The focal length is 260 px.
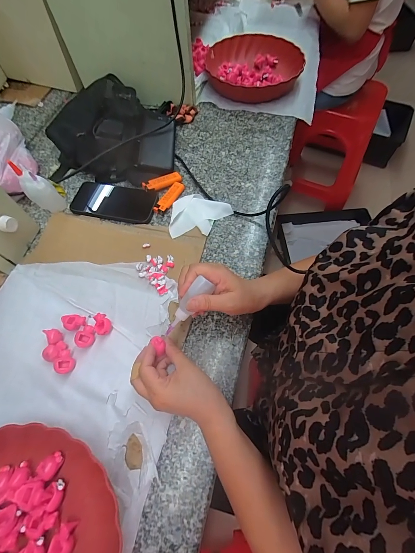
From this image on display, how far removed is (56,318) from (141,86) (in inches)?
23.21

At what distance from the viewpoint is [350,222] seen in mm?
1363

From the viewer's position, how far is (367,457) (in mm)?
160

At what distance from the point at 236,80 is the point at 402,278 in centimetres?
66.1

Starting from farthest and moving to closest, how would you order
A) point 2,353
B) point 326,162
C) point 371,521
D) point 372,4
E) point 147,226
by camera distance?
point 326,162 → point 372,4 → point 147,226 → point 2,353 → point 371,521

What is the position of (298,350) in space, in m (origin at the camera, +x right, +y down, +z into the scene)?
(0.095, 0.077, 0.268)

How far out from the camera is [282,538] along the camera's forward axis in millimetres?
254

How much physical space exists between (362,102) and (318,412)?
1256mm

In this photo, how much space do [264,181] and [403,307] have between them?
411mm

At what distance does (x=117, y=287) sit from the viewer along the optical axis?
0.422 metres

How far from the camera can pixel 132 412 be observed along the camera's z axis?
1.118 feet

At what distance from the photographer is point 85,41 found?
571mm

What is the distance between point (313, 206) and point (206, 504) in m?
1.379

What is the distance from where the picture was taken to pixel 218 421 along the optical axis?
294 mm

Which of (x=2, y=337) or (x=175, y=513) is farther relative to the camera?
(x=2, y=337)

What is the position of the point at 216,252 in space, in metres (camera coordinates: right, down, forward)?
(0.017, -0.043, 0.464)

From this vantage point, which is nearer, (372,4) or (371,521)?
(371,521)

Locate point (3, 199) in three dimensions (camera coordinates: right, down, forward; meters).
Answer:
(-0.325, -0.123, 0.411)

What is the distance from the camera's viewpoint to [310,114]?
0.641 meters

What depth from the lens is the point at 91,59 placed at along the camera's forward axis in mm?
595

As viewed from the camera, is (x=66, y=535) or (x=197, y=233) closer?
(x=66, y=535)

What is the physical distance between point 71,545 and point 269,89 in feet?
2.802

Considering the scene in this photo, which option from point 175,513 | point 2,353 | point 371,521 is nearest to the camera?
point 371,521
